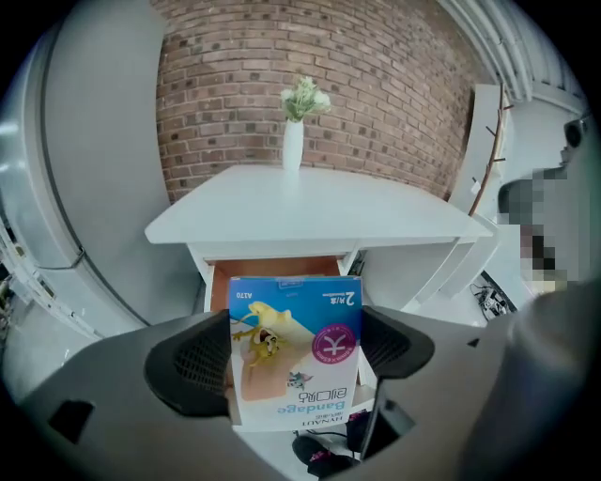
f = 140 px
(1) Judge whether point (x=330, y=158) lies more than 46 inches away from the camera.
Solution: nope
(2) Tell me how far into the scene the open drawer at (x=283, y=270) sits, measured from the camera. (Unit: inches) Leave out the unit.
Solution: 13.6
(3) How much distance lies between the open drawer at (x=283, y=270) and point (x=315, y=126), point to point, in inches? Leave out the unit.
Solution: 26.3
